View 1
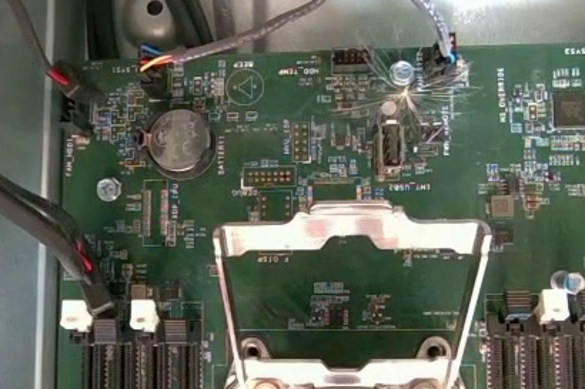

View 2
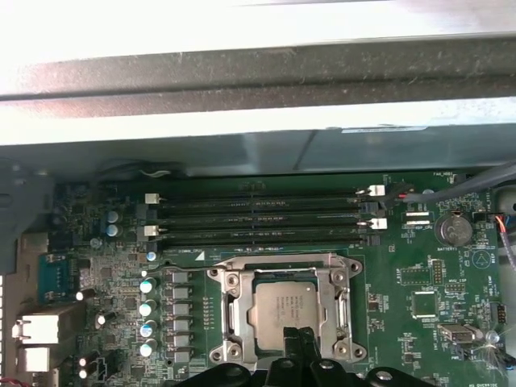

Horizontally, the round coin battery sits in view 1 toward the left.
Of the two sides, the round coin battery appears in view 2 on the right.
